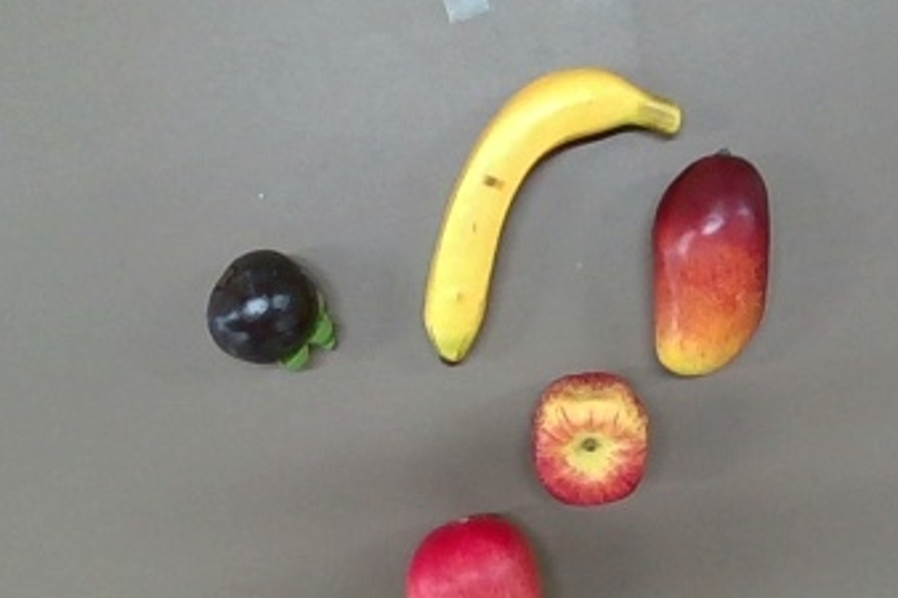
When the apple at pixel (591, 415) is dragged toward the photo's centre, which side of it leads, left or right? left
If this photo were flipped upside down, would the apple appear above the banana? yes
